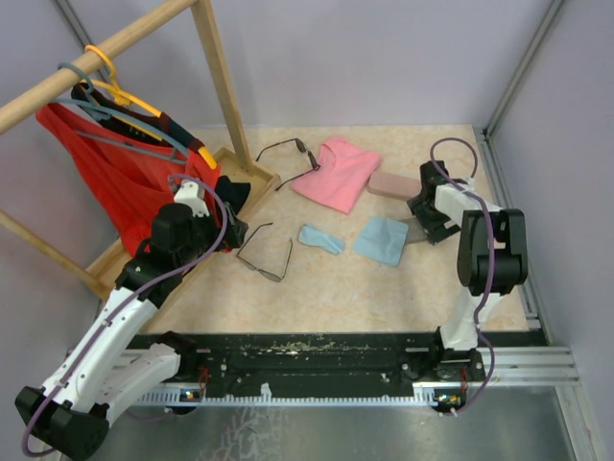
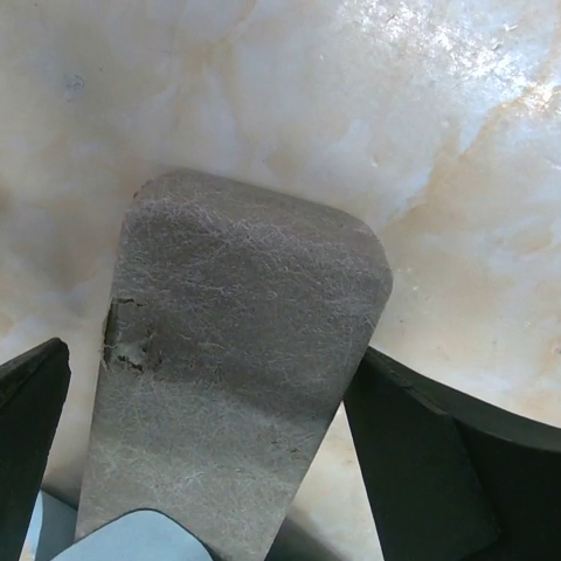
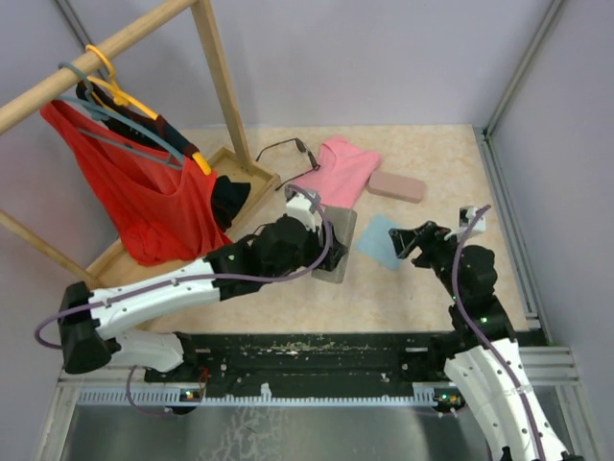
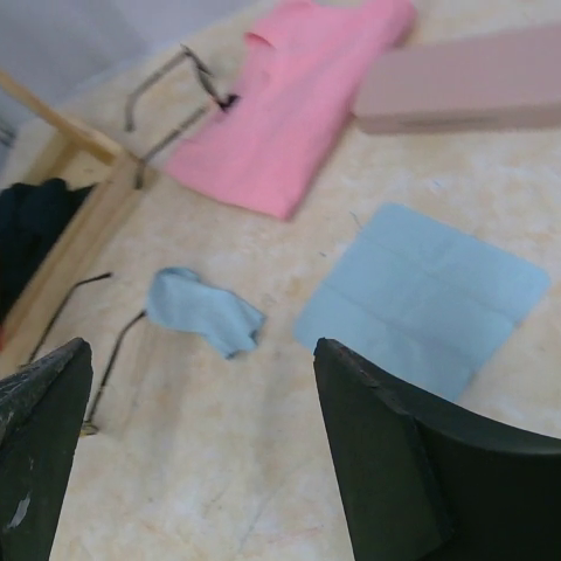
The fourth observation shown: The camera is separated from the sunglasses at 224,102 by 519 mm.
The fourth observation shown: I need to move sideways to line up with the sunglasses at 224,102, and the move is 14 mm to the right.
